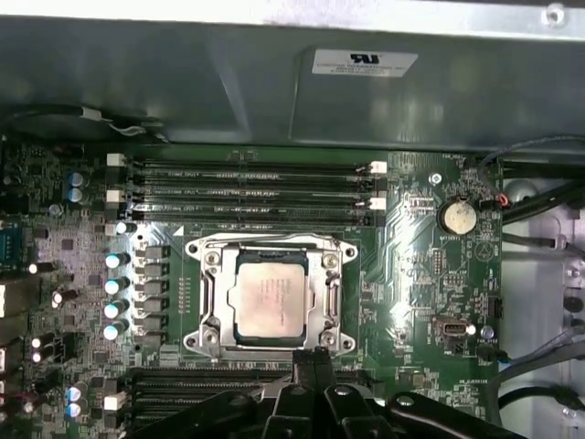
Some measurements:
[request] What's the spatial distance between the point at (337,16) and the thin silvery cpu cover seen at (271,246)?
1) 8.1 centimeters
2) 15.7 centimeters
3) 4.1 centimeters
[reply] 2
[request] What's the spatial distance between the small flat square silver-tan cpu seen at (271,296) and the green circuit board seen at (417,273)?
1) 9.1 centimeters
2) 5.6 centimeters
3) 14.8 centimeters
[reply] 1
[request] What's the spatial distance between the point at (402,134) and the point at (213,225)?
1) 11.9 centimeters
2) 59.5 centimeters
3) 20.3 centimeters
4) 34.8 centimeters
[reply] 1
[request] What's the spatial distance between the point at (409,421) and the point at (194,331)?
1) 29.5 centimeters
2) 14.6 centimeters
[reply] 2
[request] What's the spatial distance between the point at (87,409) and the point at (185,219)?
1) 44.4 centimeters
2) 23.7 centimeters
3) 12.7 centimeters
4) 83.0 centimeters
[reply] 3
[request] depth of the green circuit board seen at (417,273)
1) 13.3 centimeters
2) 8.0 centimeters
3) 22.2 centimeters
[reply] 3
